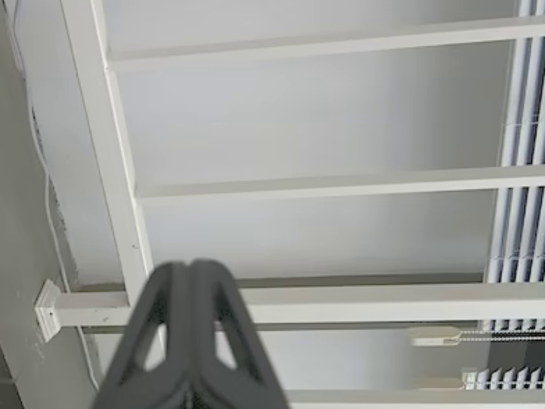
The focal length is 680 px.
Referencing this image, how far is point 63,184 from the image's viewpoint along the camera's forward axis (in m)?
1.130

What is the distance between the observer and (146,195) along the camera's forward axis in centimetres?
90.5

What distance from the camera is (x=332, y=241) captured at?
1189 millimetres

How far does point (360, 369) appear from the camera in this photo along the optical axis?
132.8 centimetres

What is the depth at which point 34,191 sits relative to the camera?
1.019 meters

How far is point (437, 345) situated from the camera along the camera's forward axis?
1.139 metres

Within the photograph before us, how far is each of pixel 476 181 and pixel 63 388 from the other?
716mm

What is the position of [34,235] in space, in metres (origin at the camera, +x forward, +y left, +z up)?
(1.007, 0.366, -0.046)

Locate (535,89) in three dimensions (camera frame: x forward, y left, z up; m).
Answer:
(0.873, -0.309, 0.136)

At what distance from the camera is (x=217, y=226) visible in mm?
1179

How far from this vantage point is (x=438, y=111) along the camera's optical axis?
1.102 metres

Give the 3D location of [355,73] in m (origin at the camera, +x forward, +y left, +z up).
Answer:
(1.070, -0.120, 0.198)

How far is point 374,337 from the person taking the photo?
50.74 inches

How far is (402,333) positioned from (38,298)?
0.657 meters

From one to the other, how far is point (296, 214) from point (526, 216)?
1.139 ft

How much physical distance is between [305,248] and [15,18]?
0.600 meters
